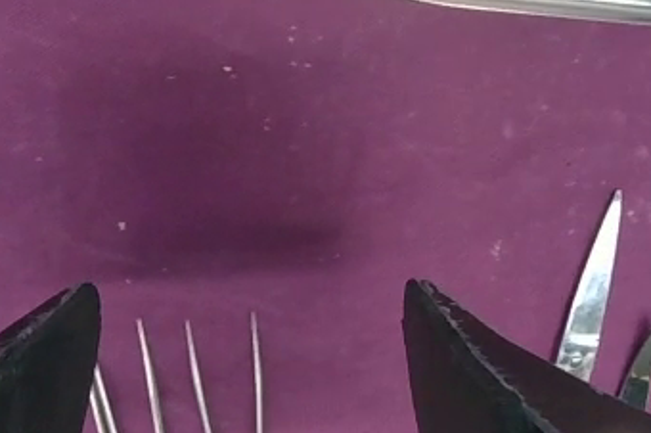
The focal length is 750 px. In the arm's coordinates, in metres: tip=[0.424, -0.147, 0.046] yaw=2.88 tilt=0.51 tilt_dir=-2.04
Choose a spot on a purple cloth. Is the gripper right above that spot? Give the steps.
Purple cloth: at (20, 37)
Where the gripper would land: (244, 234)
Gap right in the image ≈ -0.045 m
Gap up in the image ≈ 0.046 m
Image right, in the arm's axes = (cos(yaw), sin(yaw)) = (cos(2.88), sin(2.88)) = (-0.966, 0.259)
Image up, in the arm's axes = (-sin(yaw), cos(yaw)) = (-0.259, -0.966)
Move = gap right · image right + gap up · image up = -0.045 · (-0.966, 0.259) + 0.046 · (-0.259, -0.966) = (0.032, -0.056) m
Goal = tip + move = (0.424, -0.147) + (0.032, -0.056) = (0.456, -0.203) m
Length of the move = √(0.032² + (-0.056)²) = 0.064 m
Lined up (within 0.02 m)? 0.064 ≥ 0.02, so no
